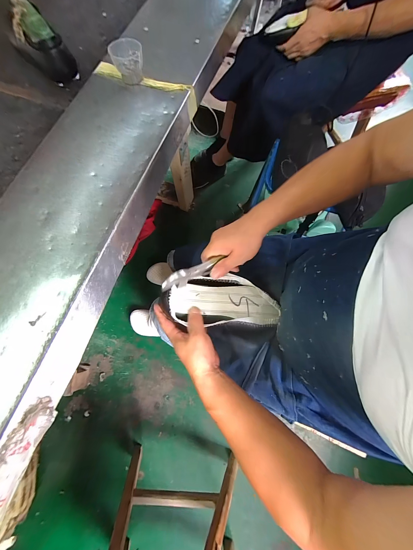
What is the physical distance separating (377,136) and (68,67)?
0.65 meters

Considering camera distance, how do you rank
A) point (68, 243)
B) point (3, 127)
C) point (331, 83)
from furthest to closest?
point (331, 83) > point (3, 127) > point (68, 243)

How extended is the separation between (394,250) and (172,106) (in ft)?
1.54

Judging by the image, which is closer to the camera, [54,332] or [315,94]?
[54,332]

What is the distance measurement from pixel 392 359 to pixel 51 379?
1.422ft

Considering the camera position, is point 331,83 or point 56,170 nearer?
point 56,170

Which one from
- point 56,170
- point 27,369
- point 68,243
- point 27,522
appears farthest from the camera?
point 27,522

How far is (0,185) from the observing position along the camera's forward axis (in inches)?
17.25

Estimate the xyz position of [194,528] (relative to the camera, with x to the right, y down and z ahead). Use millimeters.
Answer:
(-46, 955, 799)

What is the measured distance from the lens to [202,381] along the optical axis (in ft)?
1.09

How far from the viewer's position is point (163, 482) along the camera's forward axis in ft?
2.65

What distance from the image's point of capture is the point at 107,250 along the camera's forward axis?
13.90 inches

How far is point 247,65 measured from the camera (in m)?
0.74

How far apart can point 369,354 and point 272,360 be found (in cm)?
20.4

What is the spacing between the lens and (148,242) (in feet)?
3.64

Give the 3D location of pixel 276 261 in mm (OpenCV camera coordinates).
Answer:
(156, -29, 476)

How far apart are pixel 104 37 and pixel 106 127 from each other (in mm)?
368

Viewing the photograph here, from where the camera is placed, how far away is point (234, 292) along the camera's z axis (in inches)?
16.70

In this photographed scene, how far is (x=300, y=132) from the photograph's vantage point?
607 millimetres

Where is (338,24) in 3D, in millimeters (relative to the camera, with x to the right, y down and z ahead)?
(391, -741, 626)

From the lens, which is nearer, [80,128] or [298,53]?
[80,128]

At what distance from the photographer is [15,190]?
0.39 metres

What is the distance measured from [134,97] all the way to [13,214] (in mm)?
340
